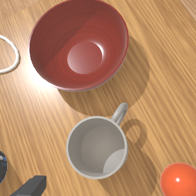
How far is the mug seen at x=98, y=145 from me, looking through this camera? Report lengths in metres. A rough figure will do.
around 0.36 metres

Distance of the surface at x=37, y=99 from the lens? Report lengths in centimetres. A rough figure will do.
around 40 centimetres

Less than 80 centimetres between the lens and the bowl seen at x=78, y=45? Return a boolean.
true

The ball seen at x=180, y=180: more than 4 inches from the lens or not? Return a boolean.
true

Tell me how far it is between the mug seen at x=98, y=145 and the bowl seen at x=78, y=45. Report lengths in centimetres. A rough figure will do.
around 20 centimetres

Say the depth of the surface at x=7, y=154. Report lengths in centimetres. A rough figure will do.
around 38 centimetres

